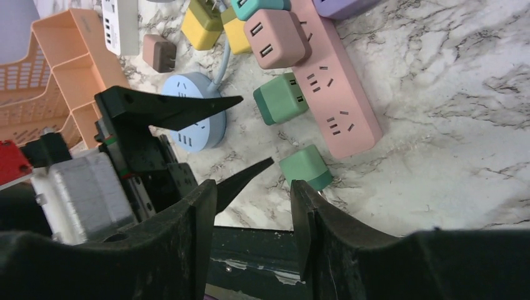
Closer to the gripper's fingertips: the brown plug located at (159, 48) or the pink power strip located at (324, 74)?
The pink power strip
In terms of the image's left and right, which way does the brown plug located at (159, 48) go to reach the teal plug located at (279, 96)?
Right
To get to the brown plug located at (159, 48), does the teal plug located at (279, 96) need to travel up or down in the frame?
Up
